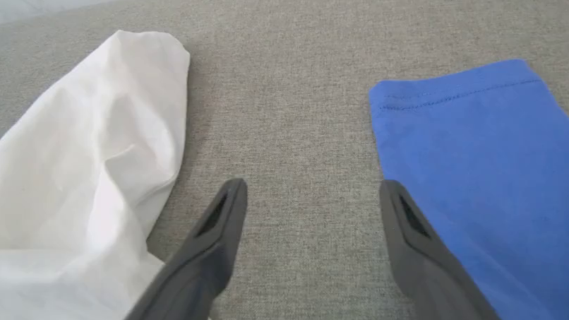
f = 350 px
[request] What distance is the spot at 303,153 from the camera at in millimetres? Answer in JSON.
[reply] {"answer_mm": 205}
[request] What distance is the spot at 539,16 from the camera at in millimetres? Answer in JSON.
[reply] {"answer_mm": 224}
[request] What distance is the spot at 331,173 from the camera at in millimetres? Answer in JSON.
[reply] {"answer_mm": 195}
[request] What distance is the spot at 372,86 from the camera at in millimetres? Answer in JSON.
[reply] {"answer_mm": 221}
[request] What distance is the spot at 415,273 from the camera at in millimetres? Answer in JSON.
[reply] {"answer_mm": 78}
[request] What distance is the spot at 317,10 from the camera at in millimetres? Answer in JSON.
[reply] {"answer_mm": 283}
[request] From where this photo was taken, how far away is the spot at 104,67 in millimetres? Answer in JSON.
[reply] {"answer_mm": 208}
